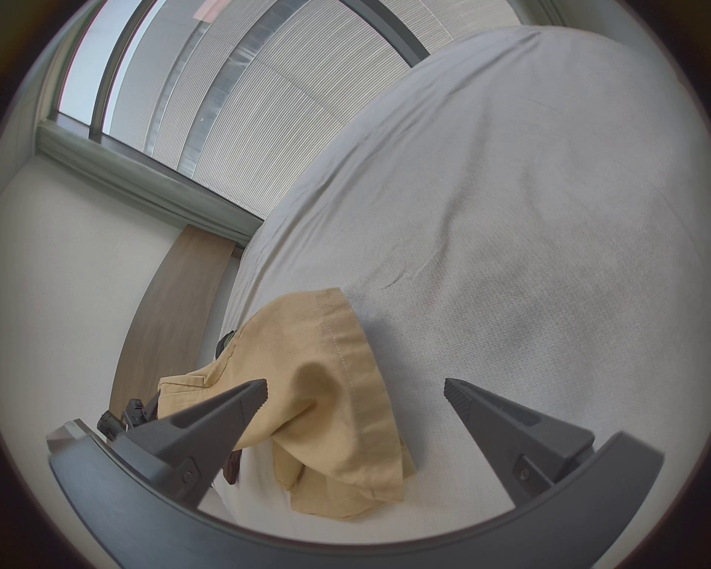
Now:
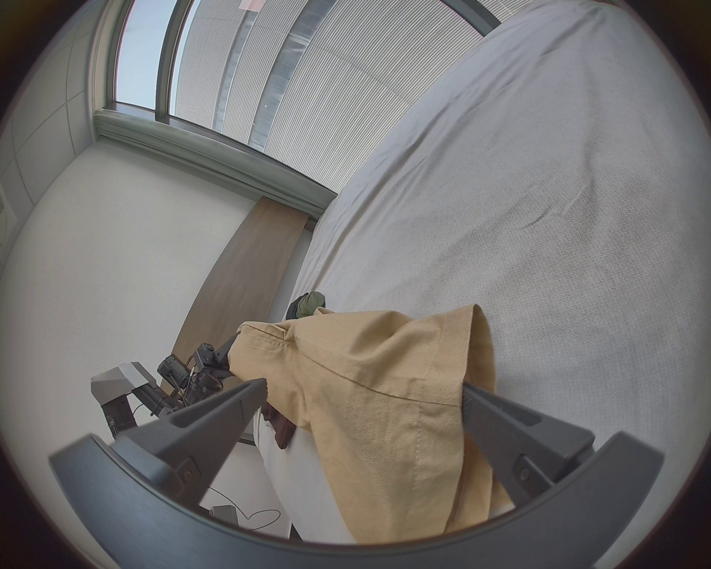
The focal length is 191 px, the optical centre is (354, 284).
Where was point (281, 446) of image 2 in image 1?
[230, 482]
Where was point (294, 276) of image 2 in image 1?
[223, 308]
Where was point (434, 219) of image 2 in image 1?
[326, 270]
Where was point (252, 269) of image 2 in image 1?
[179, 304]
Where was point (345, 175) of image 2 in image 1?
[274, 200]
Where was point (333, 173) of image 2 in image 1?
[262, 198]
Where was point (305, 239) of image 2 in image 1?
[232, 268]
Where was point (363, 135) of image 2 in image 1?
[289, 163]
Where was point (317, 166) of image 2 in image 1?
[243, 193]
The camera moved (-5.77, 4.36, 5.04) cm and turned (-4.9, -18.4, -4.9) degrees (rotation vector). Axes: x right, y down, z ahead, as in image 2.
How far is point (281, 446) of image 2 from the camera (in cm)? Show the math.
In image 1: (230, 482)
Lens distortion: too large to triangulate
Depth ≈ 33.9 cm
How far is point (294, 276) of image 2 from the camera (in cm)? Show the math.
In image 1: (223, 308)
Lens distortion: too large to triangulate
Depth ≈ 118.4 cm
